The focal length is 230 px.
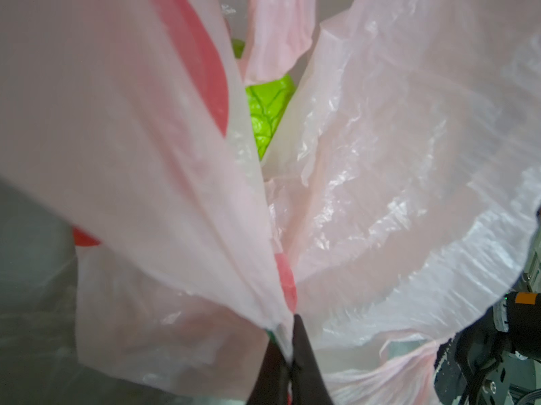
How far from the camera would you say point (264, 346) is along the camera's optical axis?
0.411 feet

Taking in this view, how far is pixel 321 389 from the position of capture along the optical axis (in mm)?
59

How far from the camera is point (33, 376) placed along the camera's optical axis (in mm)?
96

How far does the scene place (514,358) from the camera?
230 millimetres

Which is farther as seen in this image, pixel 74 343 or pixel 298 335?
pixel 74 343

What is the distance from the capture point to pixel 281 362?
2.71 inches

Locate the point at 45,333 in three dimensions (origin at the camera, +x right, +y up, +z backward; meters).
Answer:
(-0.091, -0.050, -0.100)

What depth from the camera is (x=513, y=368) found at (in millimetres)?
228

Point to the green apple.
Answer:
(269,102)

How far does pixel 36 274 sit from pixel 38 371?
0.04 meters

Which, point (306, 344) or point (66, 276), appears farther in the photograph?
point (66, 276)

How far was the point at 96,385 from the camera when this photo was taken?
0.339 ft

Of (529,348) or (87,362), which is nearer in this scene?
(87,362)

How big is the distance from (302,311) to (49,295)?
0.370 feet

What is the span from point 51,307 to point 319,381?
0.368 feet

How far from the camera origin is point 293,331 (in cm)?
8.1

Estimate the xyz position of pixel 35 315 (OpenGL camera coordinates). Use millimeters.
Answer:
(-95, -43, -100)
